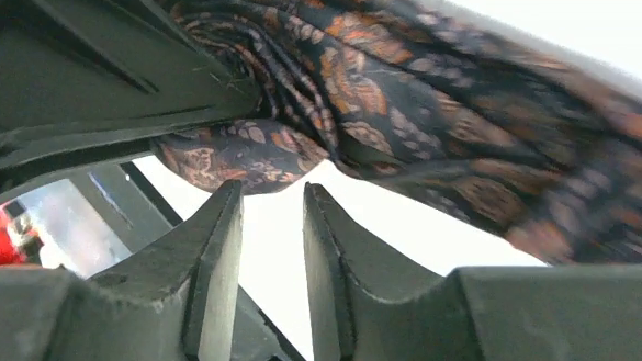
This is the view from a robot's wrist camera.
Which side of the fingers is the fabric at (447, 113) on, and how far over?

Roughly 4.8 cm to the right.

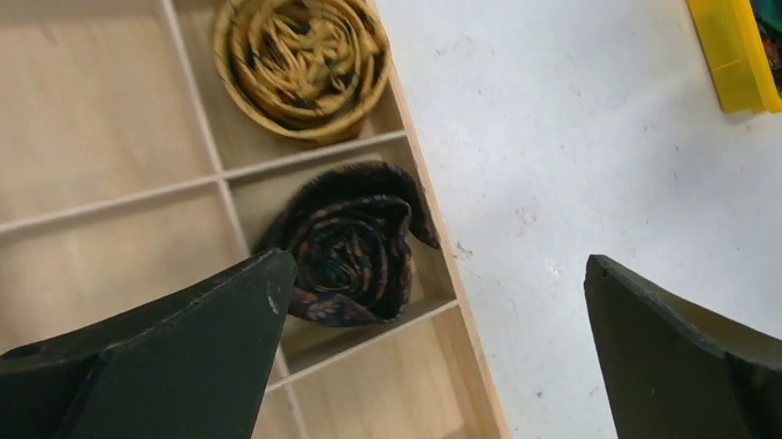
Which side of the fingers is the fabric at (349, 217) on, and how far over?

Roughly 5.0 cm to the left.

